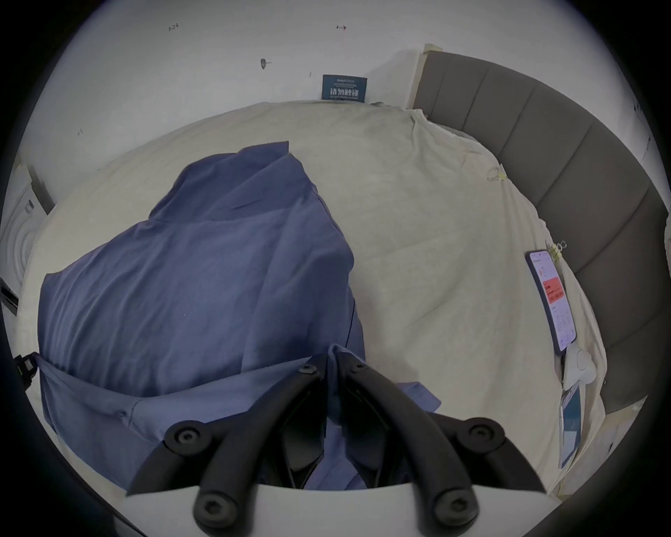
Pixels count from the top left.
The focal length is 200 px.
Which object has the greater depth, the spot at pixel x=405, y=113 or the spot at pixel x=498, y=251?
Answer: the spot at pixel x=405, y=113
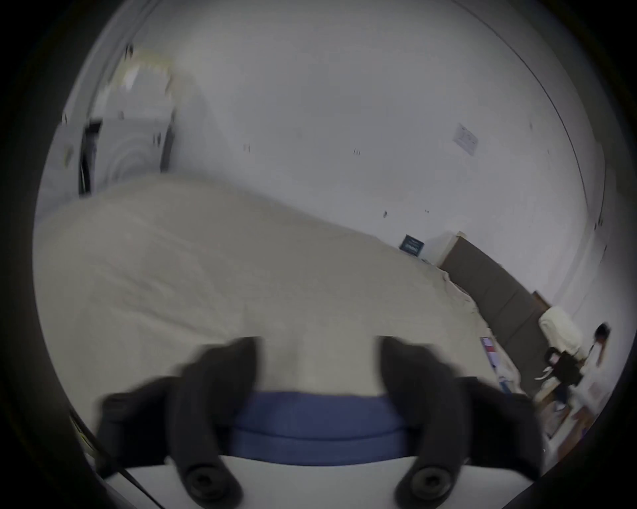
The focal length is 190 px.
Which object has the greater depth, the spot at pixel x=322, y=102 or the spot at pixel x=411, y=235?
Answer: the spot at pixel x=411, y=235
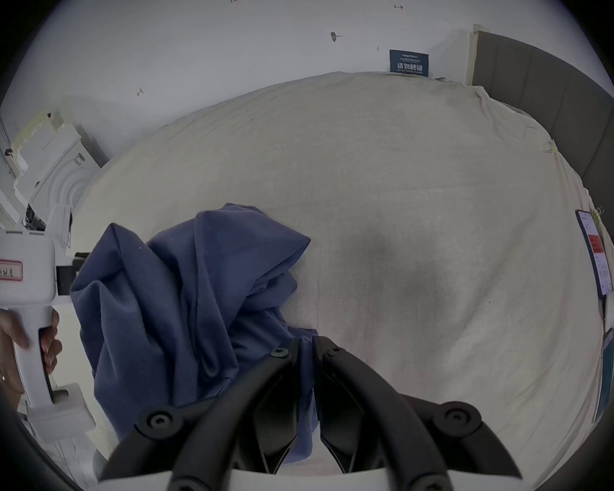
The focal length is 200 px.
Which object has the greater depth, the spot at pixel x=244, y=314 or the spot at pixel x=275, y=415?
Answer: the spot at pixel x=244, y=314
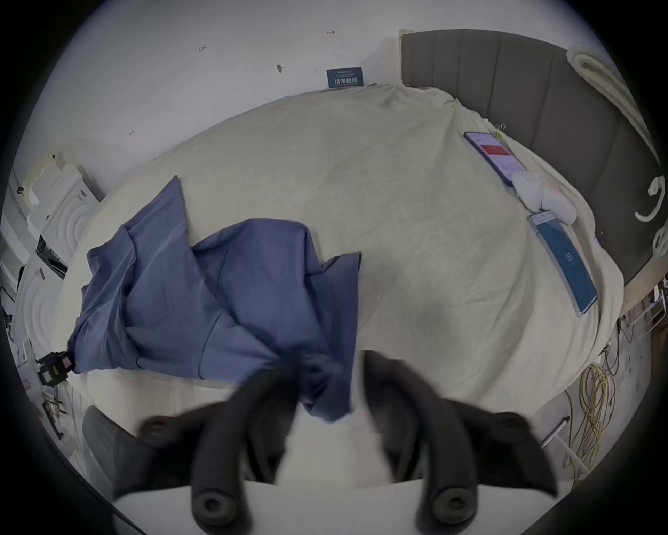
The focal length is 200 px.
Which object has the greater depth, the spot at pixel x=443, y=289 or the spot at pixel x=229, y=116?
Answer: the spot at pixel x=229, y=116
